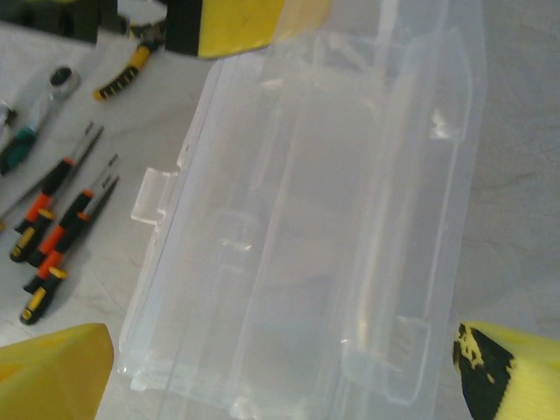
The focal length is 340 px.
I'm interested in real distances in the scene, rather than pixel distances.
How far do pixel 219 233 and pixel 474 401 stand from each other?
280 millimetres

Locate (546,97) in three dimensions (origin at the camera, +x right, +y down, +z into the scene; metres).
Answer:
(0.254, -0.107, 0.320)

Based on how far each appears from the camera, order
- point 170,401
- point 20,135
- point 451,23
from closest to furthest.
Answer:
1. point 170,401
2. point 451,23
3. point 20,135

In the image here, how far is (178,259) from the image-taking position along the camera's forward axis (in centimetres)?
34.4

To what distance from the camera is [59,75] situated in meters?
0.406

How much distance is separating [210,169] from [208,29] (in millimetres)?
214

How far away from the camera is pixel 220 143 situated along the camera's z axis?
0.367 metres

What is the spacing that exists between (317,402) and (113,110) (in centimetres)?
37.8

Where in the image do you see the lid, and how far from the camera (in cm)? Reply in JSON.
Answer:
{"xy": [289, 218], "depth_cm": 33.3}

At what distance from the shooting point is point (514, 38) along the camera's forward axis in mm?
339

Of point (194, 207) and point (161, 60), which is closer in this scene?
point (194, 207)

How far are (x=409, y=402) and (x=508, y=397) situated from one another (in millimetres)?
247

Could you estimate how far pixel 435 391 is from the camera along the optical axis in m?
0.279

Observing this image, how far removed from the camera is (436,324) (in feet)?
0.953

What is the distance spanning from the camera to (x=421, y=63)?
1.147 ft

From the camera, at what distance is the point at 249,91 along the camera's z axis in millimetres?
376

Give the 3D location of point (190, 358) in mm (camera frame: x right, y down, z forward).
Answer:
(-80, 138, 320)

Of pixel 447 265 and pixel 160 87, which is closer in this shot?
pixel 447 265

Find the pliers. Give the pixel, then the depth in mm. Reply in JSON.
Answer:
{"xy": [130, 70], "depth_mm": 400}
